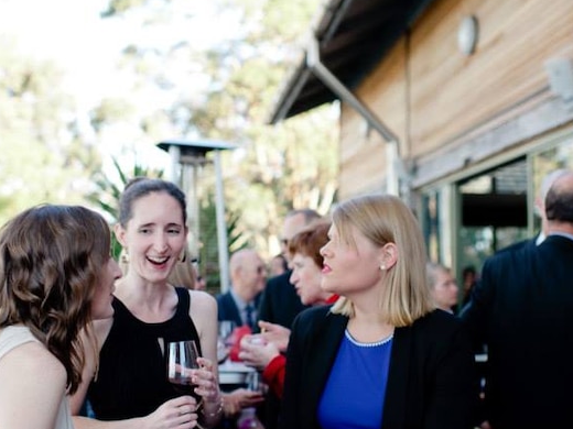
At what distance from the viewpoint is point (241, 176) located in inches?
1055

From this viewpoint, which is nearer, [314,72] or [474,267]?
[474,267]

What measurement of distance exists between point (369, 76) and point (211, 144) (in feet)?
15.7

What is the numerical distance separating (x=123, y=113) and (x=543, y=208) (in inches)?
978

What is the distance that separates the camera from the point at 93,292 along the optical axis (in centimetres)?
166

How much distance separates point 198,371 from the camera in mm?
2002

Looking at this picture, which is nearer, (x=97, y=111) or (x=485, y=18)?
(x=485, y=18)

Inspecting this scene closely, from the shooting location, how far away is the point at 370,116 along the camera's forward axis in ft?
30.9

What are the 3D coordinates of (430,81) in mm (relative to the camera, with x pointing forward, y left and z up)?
(8289, -1472, 1360)

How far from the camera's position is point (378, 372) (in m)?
2.27

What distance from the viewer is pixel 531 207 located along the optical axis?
6409 millimetres

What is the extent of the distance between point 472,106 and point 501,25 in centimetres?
85

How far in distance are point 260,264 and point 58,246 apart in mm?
3888

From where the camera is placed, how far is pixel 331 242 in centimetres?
240

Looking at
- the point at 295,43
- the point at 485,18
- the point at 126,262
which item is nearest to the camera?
the point at 126,262

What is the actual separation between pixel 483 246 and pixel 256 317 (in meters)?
3.68

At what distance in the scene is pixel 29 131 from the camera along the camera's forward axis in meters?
28.8

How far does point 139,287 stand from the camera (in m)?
2.46

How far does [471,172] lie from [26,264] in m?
6.30

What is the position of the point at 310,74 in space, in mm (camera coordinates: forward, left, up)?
(10660, -311, 1860)

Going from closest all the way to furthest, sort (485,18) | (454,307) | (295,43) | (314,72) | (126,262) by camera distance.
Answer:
(126,262)
(454,307)
(485,18)
(314,72)
(295,43)

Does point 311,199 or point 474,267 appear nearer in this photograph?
point 474,267

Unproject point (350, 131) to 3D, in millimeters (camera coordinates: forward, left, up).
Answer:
(12722, -1017, 1314)
